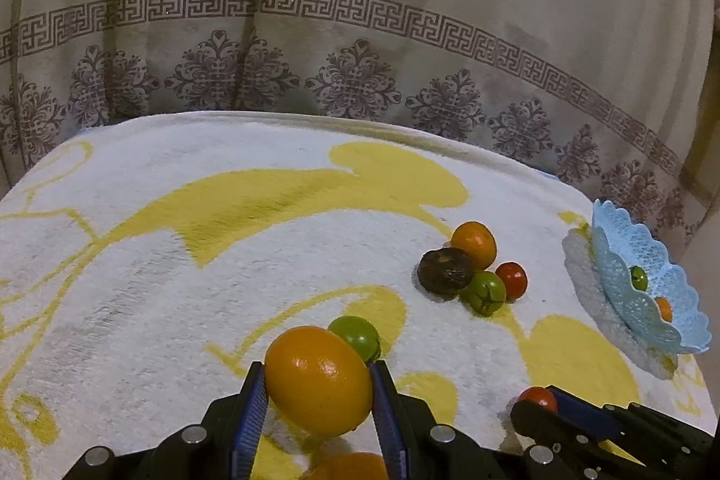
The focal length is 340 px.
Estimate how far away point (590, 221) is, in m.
0.331
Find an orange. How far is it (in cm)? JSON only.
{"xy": [317, 378], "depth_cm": 10.5}
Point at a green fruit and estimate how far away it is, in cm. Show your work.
Position in the image: (353, 329)
Endpoints: (339, 317), (380, 353)
Apparent size = sqrt((380 - 339)^2 + (353 - 317)^2) = 55 px
Real size ≈ 2.8 cm
Depth = focal length * real size / apparent size = 340 * 2.8 / 55 = 17.3 cm
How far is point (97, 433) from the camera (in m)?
0.121
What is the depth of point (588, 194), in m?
0.496
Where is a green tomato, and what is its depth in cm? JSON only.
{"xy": [486, 292], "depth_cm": 20.5}
